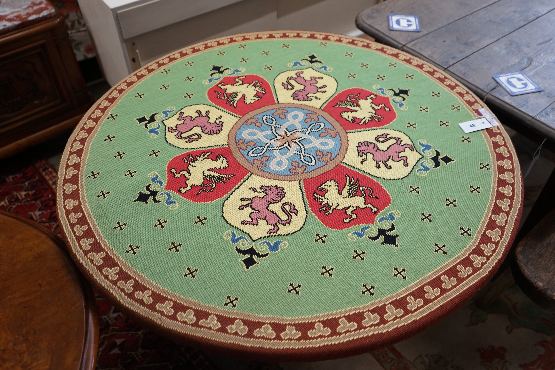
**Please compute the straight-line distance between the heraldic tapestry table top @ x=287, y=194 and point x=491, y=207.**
0.391 meters

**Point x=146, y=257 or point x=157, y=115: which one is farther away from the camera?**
point x=157, y=115

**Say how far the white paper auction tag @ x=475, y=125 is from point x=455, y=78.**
0.201 meters

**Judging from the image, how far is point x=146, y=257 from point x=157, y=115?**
0.384 meters

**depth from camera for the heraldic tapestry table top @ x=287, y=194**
1.106 meters

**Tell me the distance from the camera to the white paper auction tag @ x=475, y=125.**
1.245 meters

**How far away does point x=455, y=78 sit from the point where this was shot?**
1.396 meters

